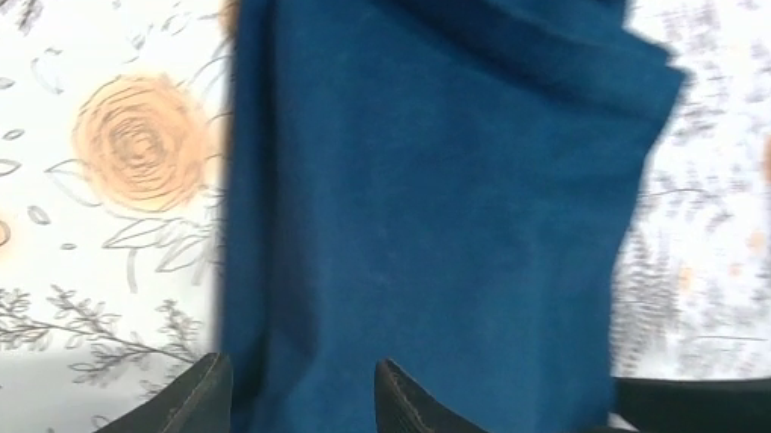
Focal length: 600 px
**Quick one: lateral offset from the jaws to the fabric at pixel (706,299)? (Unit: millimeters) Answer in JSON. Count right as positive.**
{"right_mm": 275}

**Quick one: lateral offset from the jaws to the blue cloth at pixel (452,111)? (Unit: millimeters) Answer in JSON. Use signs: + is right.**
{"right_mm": 58}

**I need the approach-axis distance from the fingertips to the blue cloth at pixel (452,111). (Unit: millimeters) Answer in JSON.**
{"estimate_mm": 121}

